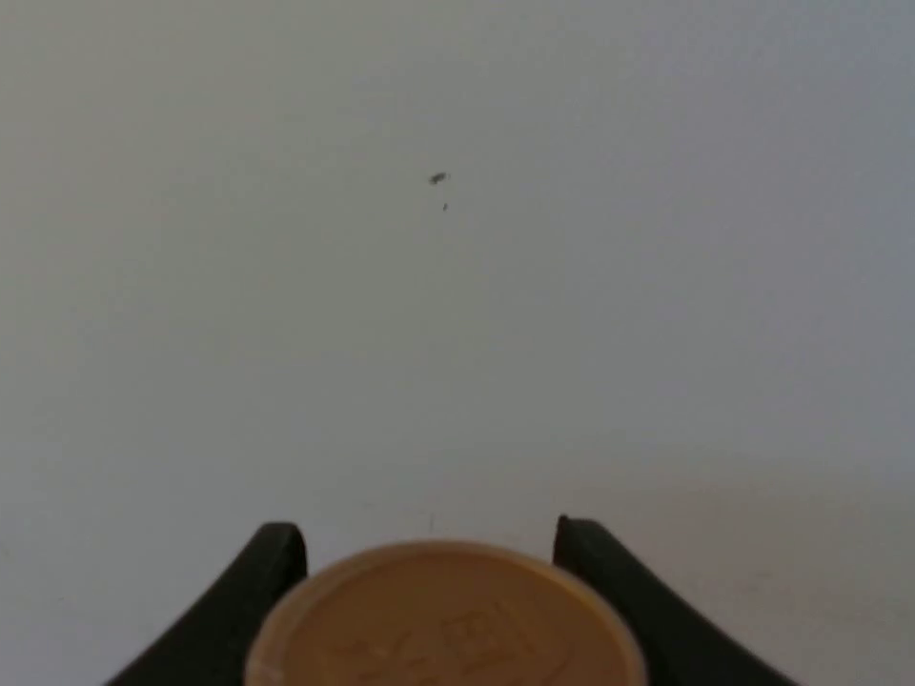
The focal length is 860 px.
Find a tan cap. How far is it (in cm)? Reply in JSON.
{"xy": [540, 639], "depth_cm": 8.4}
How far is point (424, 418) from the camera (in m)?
0.27
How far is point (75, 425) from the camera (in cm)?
29.8
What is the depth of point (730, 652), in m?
0.08
